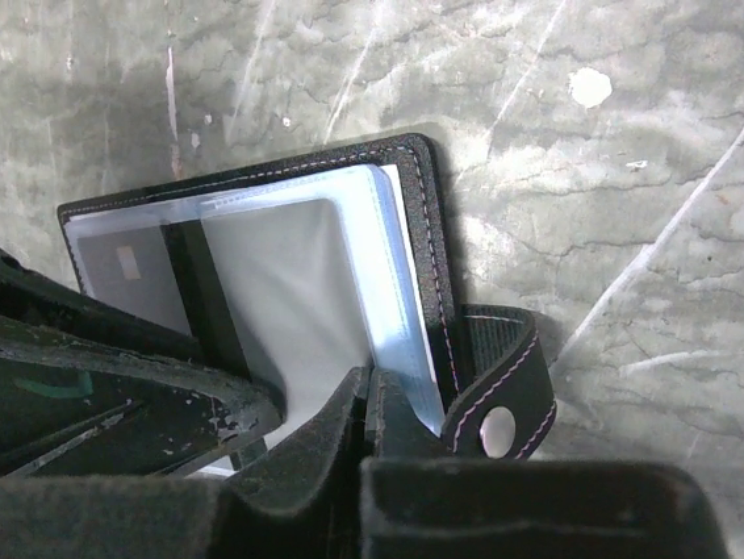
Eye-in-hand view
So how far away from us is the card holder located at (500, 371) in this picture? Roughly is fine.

5 in

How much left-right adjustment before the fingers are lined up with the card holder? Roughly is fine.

right 1 in

